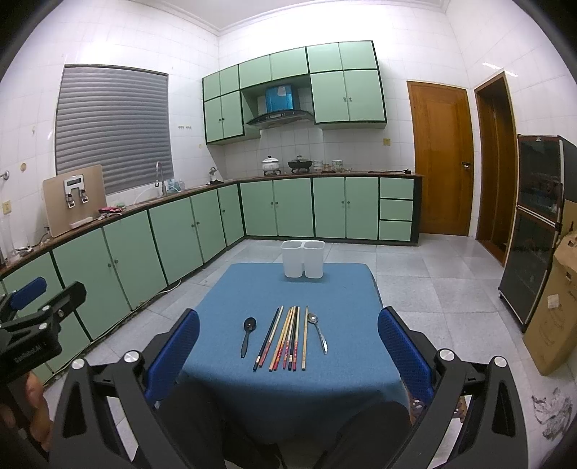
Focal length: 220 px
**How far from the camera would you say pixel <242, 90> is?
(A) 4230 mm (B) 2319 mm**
(B)

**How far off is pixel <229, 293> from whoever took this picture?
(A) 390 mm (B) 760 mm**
(B)

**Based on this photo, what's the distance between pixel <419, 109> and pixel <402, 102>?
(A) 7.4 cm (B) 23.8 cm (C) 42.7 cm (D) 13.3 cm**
(B)

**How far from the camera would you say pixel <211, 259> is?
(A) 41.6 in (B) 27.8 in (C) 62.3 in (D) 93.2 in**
(D)

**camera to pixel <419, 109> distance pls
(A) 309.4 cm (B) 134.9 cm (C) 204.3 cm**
(C)

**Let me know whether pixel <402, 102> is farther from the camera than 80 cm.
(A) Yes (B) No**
(A)

